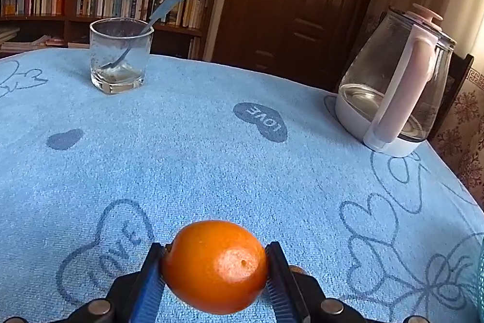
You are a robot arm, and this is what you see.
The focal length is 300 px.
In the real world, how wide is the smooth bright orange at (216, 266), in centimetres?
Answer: 3.8
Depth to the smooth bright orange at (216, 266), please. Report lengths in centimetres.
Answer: 9.8
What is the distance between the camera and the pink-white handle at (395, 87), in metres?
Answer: 0.275
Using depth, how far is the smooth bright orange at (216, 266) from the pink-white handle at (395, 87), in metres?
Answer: 0.295
